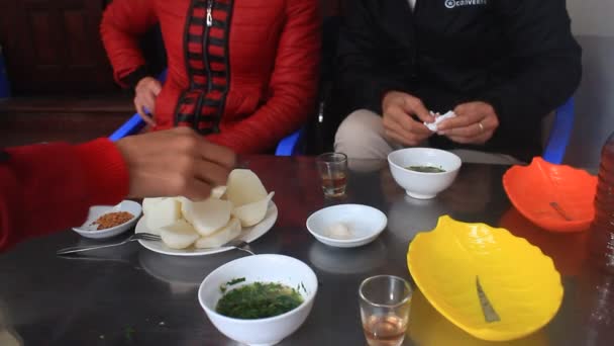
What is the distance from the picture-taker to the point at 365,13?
5.57 feet

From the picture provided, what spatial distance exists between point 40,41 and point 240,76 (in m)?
2.52

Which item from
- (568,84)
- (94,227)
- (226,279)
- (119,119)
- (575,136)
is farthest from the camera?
(119,119)

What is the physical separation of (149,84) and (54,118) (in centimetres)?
207

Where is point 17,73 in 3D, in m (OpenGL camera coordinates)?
(-2.09, 0.72, -3.63)

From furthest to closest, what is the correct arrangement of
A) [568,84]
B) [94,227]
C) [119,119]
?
[119,119] > [568,84] > [94,227]

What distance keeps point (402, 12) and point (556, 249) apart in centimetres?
97

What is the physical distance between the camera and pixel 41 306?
822mm

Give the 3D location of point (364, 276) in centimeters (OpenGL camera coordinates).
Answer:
(10, -18, -86)

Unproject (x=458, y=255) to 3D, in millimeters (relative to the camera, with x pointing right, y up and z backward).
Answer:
(270, -146, -890)

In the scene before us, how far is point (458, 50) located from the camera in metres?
1.62

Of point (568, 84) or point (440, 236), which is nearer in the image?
point (440, 236)

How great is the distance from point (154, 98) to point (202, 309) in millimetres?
1180

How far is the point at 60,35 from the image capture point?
11.4 ft

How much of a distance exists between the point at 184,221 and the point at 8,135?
3190 millimetres

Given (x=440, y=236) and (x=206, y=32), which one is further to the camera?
(x=206, y=32)

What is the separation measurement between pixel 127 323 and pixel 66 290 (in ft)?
0.55

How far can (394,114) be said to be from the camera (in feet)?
4.64

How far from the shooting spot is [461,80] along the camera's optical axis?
1.62 metres

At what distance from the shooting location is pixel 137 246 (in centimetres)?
99

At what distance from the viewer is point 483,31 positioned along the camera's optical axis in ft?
5.24

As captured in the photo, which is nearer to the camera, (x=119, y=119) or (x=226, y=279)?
(x=226, y=279)

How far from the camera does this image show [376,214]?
1.01 m
